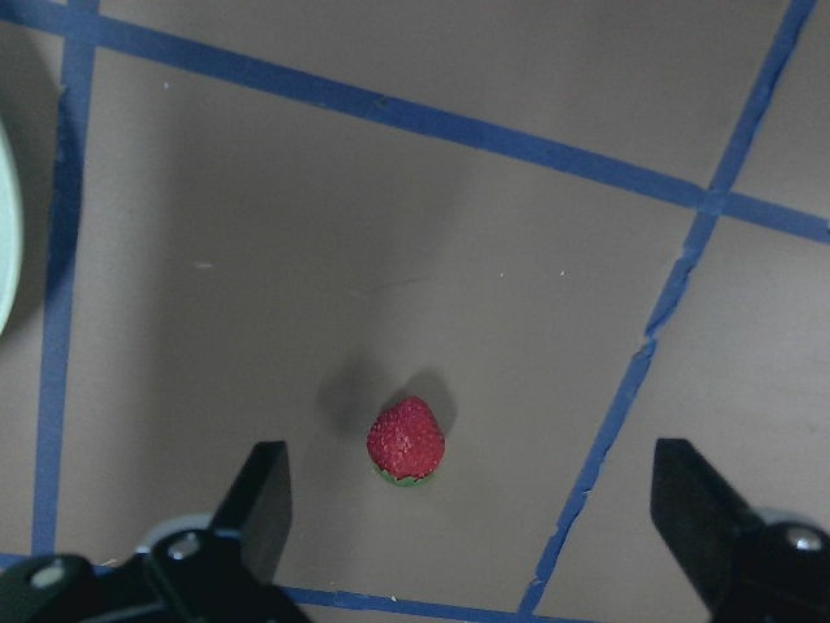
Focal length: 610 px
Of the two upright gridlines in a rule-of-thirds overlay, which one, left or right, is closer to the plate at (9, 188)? left
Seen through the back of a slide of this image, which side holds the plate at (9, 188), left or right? right
